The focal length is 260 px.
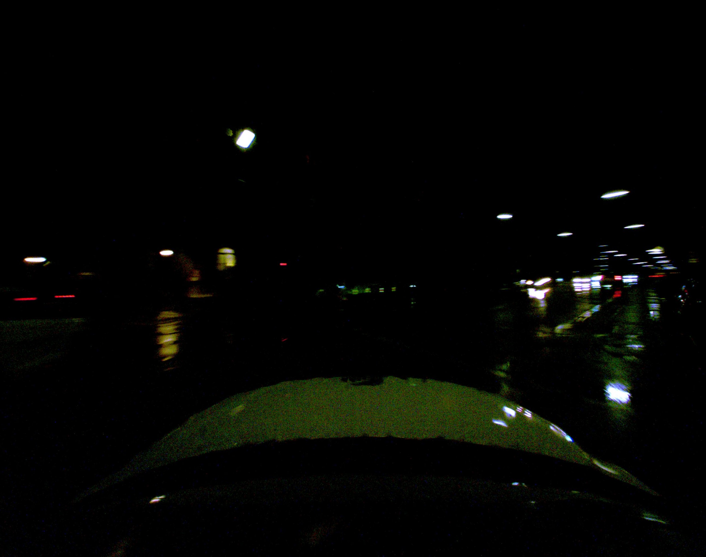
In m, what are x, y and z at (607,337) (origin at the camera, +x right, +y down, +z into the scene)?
(6.26, 1.51, 6.62)

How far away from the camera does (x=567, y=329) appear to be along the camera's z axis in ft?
24.9

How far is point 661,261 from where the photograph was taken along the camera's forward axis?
69.1 ft

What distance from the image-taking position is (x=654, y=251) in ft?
69.7

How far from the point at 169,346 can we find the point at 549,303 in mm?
16472

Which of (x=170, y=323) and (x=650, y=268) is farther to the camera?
(x=650, y=268)

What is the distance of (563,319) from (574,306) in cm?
506

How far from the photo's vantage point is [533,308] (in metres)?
11.9

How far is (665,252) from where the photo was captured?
68.4 feet

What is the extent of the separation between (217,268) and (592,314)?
2514cm

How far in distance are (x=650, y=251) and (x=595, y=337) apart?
23.2 metres

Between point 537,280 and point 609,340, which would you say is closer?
point 609,340

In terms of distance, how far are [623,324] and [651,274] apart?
20109mm

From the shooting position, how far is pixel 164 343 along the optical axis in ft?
20.8

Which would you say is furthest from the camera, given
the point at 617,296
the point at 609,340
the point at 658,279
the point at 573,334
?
the point at 617,296

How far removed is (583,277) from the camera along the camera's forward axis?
165ft

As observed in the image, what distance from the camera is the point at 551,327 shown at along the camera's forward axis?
25.9 feet

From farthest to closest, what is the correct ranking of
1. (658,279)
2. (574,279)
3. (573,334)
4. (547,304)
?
1. (574,279)
2. (658,279)
3. (547,304)
4. (573,334)

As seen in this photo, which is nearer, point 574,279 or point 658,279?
point 658,279

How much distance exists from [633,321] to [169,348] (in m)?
13.9

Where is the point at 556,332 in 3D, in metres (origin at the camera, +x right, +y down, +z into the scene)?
(5.43, 1.51, 7.21)

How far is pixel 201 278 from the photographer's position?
877 inches

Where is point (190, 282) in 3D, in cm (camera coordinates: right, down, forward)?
(-1425, 48, 2245)
